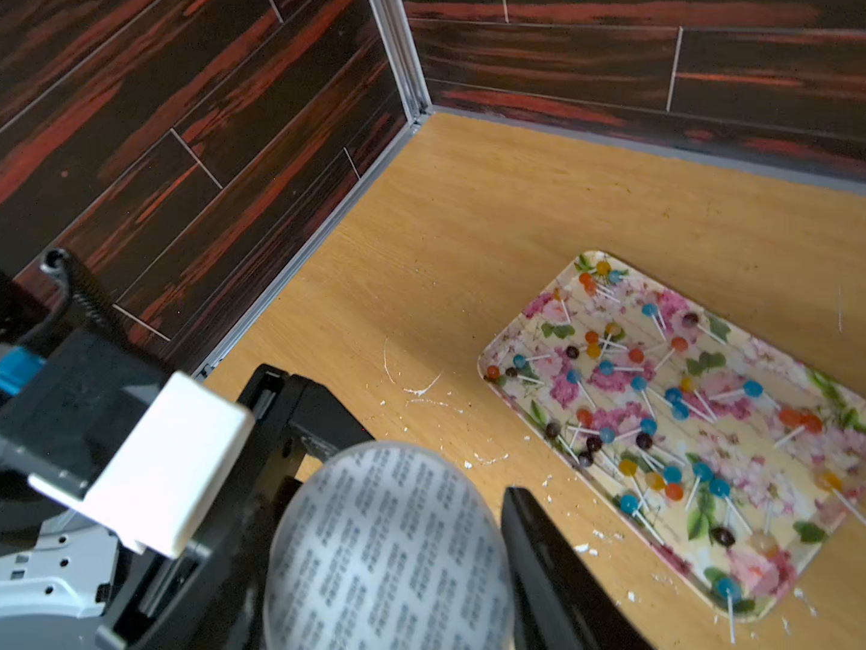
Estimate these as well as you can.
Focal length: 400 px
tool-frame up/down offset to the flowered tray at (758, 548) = down 0.238 metres
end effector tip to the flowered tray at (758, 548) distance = 0.414 metres
